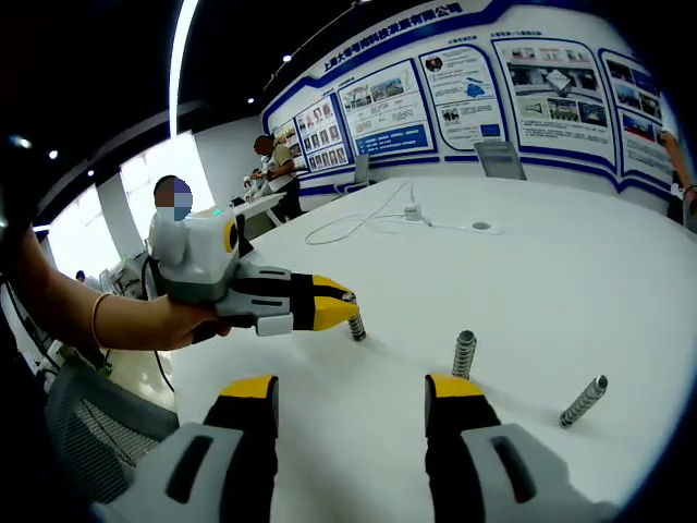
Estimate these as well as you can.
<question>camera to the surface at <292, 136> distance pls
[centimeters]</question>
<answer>That's 348.2 cm.</answer>
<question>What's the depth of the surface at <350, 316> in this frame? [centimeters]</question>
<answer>That's 21.5 cm.</answer>
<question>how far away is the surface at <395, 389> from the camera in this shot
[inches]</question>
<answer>7.1 in, roughly.</answer>
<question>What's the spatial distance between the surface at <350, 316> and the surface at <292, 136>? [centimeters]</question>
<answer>Roughly 419.7 cm in a straight line.</answer>
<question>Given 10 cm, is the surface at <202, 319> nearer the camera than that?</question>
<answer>No</answer>
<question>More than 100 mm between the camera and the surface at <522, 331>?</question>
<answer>Yes</answer>
